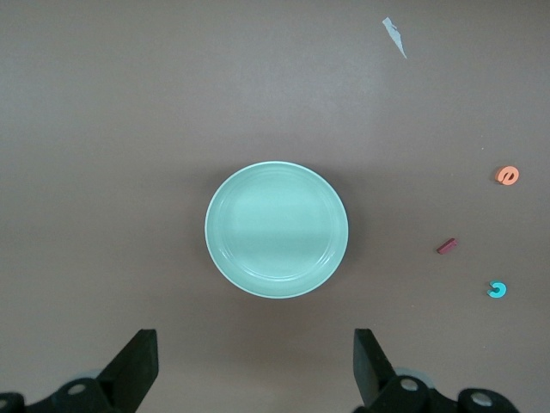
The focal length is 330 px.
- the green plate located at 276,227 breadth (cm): 19.6
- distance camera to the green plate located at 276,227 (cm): 47.8
